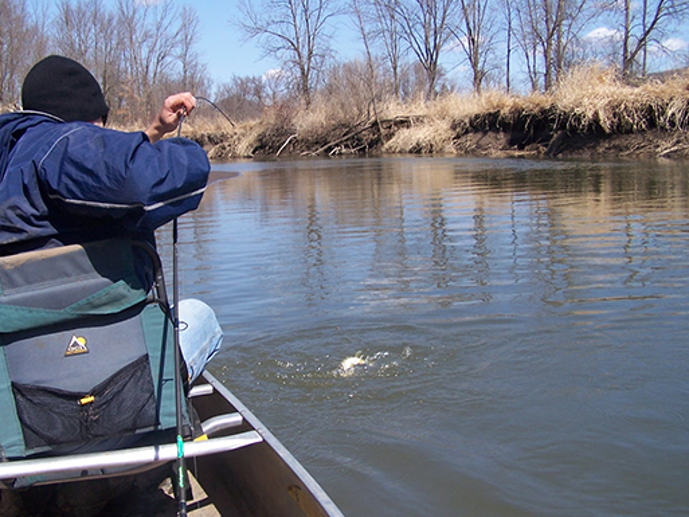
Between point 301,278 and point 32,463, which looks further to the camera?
point 301,278

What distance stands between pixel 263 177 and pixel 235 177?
57.2 inches

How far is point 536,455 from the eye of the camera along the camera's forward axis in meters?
3.87

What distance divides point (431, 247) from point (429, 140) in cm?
2358

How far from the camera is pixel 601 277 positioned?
721 cm

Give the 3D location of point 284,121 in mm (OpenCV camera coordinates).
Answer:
(-3360, -7592, 40365)

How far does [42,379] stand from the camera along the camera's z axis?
2.39 metres

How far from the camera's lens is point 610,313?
6066 millimetres

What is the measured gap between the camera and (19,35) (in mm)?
38469

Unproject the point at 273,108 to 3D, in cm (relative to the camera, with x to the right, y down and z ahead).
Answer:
(-402, -847, 4099)

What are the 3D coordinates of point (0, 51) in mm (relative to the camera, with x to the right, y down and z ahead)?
(-18134, -10908, 37984)

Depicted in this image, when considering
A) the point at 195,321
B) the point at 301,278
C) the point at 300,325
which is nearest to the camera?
the point at 195,321

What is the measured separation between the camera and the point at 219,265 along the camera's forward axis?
9.06m

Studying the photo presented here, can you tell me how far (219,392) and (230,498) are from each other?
49 cm

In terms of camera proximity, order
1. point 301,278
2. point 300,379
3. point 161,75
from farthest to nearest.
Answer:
point 161,75
point 301,278
point 300,379

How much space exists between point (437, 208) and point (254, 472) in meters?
10.5

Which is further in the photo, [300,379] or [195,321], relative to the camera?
[300,379]

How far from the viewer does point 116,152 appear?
2278mm

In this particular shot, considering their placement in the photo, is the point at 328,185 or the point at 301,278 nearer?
the point at 301,278

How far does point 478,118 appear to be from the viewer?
30.4 m

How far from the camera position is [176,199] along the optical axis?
2.40 metres

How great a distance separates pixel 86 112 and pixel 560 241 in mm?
7476

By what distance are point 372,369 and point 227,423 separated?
7.70ft
